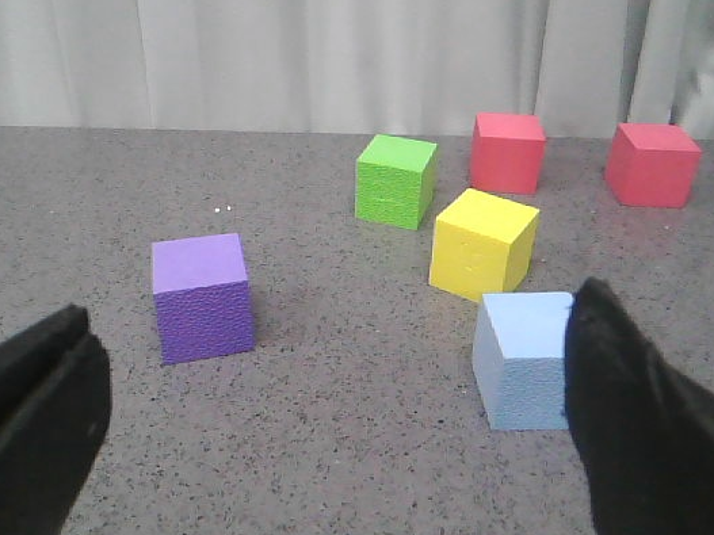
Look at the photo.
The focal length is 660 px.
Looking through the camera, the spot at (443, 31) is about 696 millimetres away.
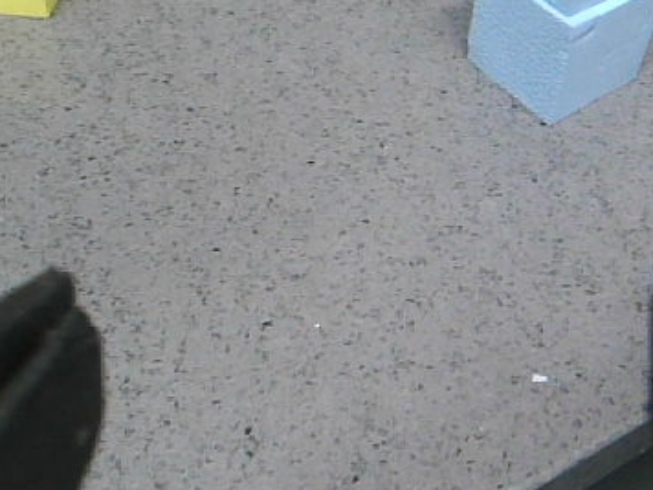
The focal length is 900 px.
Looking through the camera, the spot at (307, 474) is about 308 millimetres away.
